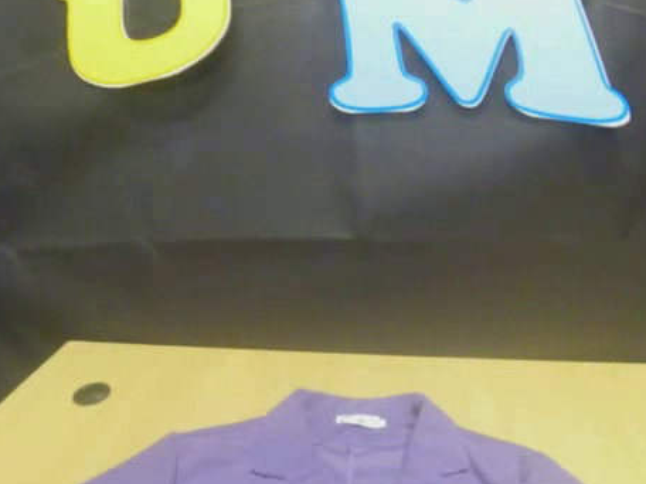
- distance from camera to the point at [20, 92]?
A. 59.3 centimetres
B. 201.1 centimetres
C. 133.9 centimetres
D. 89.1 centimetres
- A
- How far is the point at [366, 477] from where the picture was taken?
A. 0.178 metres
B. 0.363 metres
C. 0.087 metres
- B
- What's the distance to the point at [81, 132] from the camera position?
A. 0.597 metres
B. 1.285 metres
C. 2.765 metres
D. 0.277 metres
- A
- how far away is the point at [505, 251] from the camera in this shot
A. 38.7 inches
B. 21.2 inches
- B
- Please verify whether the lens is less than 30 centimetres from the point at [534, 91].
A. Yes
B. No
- B
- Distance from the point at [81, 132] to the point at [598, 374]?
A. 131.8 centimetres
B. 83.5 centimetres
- B
